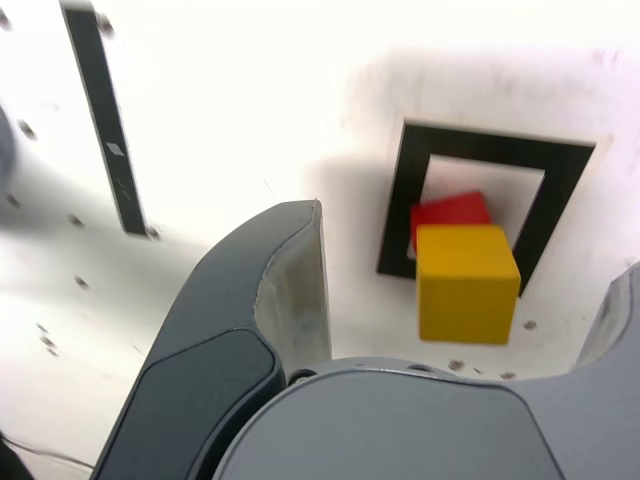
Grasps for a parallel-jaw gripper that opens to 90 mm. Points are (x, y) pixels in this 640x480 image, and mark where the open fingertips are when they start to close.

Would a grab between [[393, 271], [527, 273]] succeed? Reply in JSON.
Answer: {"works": true}

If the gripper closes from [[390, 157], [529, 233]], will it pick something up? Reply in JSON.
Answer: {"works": false, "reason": "slips"}

